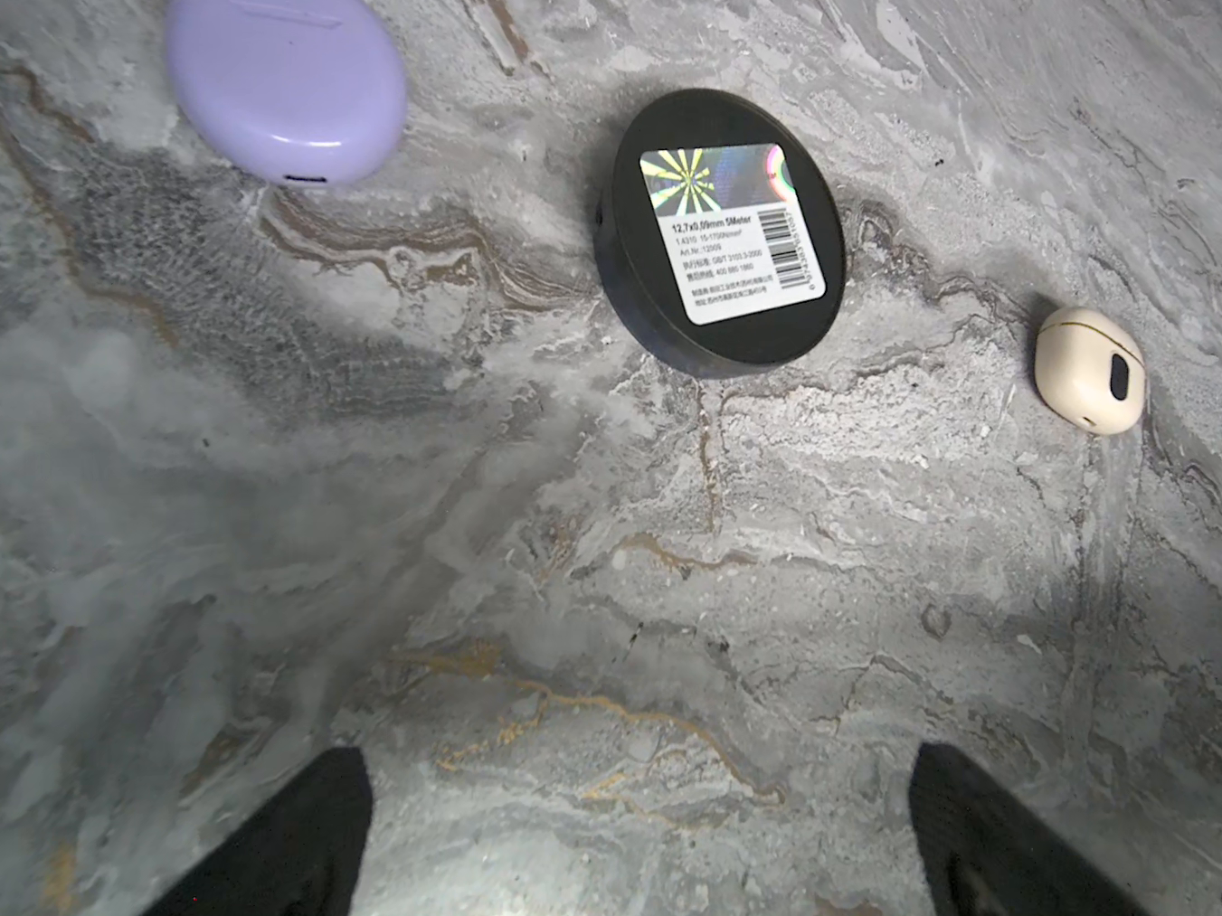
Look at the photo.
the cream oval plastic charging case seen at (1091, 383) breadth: 5 cm
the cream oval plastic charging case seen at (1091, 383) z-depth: 25 cm
